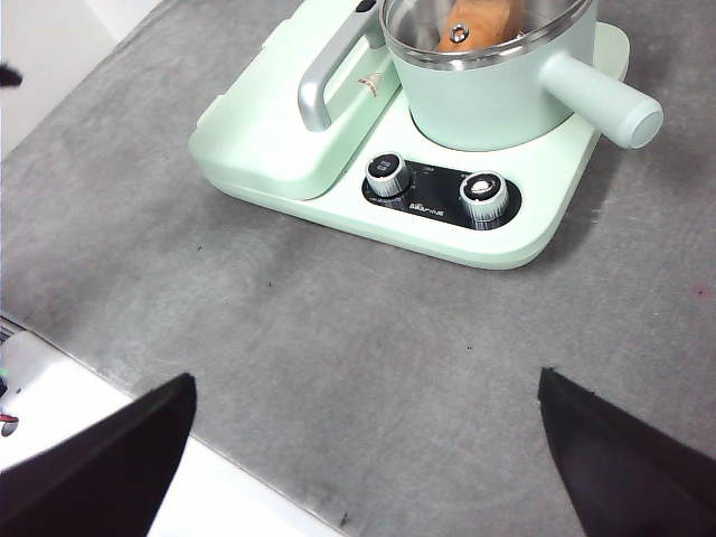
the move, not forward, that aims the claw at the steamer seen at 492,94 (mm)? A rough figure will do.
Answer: 90 mm right, 56 mm up
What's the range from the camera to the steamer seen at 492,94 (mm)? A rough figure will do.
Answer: about 362 mm
